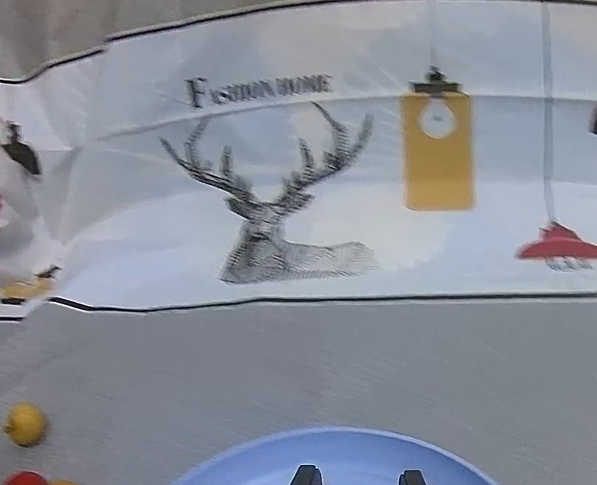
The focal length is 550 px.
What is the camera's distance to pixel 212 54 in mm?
480

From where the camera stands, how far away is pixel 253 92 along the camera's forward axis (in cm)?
49.4

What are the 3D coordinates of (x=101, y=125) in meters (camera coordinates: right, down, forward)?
(-0.194, -0.121, 0.517)

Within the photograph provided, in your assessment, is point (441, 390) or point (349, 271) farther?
point (349, 271)

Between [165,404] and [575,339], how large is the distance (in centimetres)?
26.8

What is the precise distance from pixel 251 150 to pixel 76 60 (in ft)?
0.669

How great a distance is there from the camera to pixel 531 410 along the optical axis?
282 millimetres

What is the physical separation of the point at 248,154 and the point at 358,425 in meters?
0.301

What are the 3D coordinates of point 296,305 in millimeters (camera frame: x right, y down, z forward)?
(-2, 45, 399)

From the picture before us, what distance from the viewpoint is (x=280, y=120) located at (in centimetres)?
50.1

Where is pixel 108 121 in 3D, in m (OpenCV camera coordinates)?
(-0.185, -0.124, 0.514)

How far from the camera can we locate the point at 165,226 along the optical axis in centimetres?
52.2

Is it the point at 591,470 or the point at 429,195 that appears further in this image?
the point at 429,195

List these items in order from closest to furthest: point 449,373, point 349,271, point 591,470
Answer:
point 591,470, point 449,373, point 349,271

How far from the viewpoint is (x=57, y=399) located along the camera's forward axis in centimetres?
34.8

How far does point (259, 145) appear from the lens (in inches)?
20.19

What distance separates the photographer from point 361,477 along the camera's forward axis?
256mm

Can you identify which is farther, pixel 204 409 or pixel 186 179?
pixel 186 179

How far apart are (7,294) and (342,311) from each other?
0.323 meters

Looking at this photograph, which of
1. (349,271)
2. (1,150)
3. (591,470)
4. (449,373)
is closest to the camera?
(591,470)

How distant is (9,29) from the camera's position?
0.511m

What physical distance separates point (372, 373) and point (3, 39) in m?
0.518

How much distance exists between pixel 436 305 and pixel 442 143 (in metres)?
0.170
